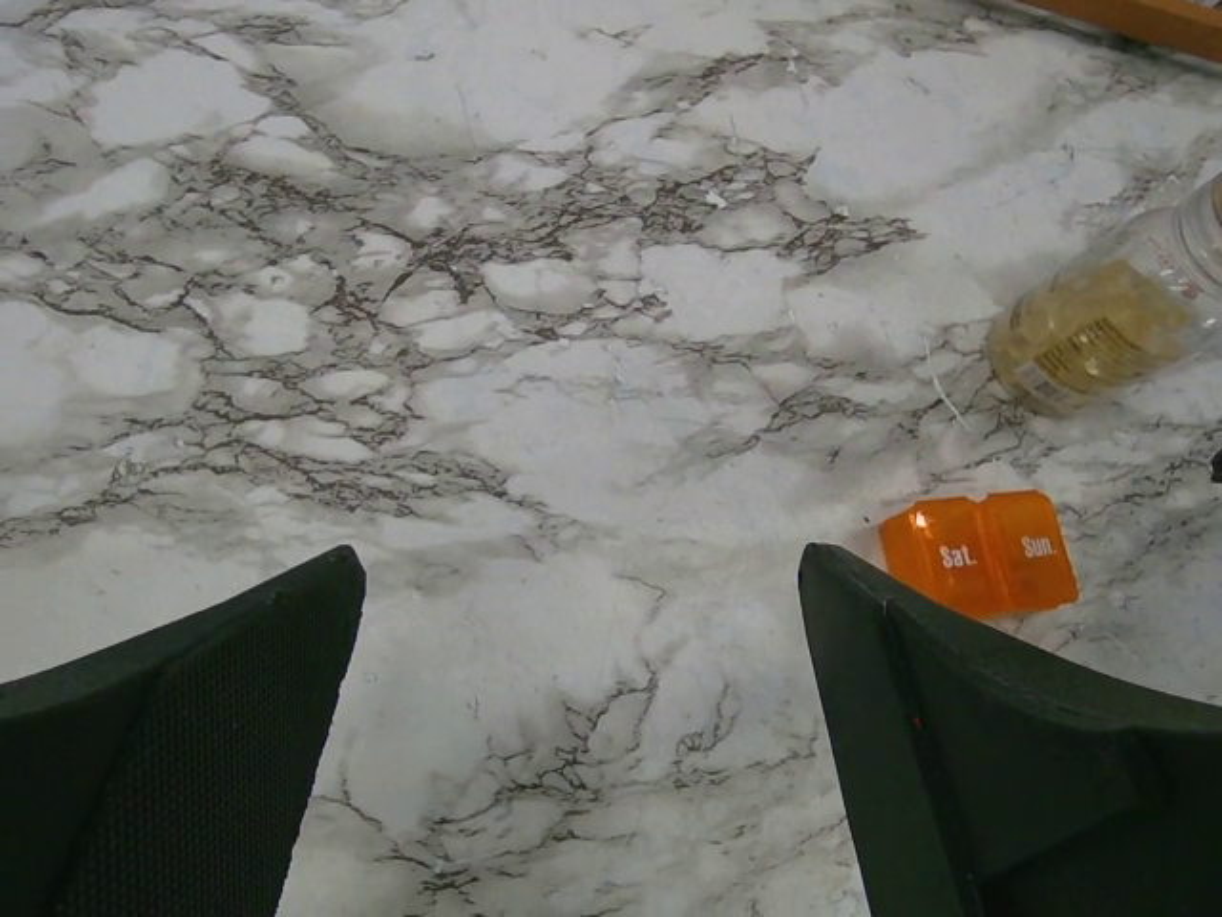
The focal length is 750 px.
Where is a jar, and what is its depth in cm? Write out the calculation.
Location: (1135, 304)
Edges: (1094, 246), (1155, 371)
Size in pixels = √((1155 - 1094)² + (371 - 246)²) = 139 px
True size ≈ 4.7 cm
Depth = focal length · true size / size in pixels = 750 · 4.7 / 139 = 25.4 cm
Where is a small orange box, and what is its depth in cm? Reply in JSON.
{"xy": [990, 558], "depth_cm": 24.3}
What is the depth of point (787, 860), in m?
0.224
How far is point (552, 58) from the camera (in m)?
0.302
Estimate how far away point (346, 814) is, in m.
0.205
